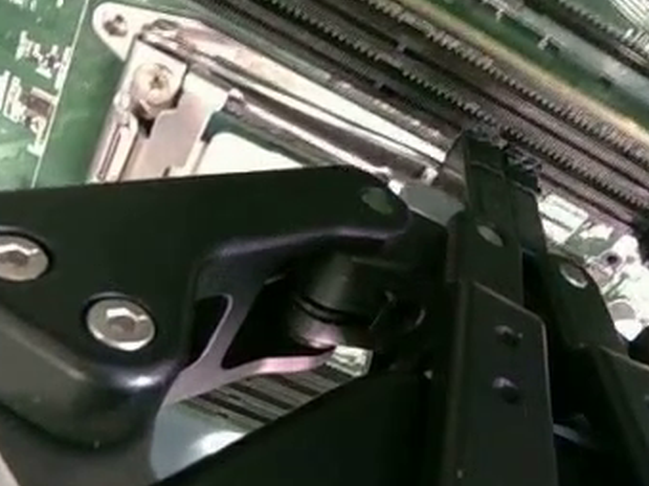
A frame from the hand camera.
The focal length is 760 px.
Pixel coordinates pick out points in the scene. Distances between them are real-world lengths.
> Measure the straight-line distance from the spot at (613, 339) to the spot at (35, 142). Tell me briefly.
Best guess: 144 mm.
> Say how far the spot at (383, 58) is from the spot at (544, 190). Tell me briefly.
Looks like 47 mm.
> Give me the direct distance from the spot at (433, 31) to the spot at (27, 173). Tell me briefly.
Straight line: 108 mm.
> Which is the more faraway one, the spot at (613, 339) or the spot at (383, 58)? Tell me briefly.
the spot at (383, 58)
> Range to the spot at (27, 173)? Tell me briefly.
Around 197 mm.
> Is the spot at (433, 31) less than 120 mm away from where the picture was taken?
nope
